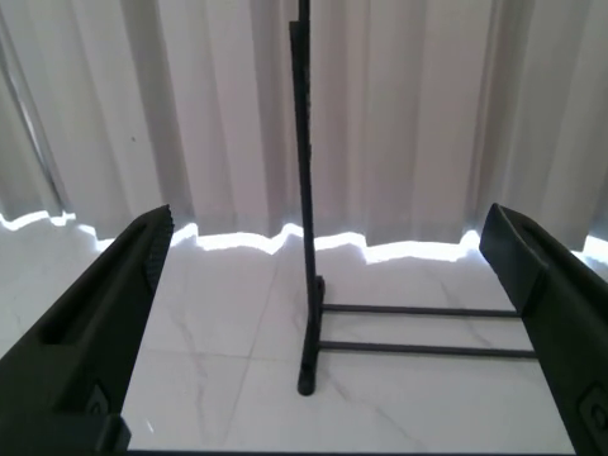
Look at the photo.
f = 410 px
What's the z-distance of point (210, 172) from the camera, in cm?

137.7 cm.

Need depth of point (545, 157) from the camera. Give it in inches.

48.3 in.

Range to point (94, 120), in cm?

135.6 cm.

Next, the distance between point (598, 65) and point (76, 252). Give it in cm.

164.1 cm.

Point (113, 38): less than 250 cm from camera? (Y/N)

Y.

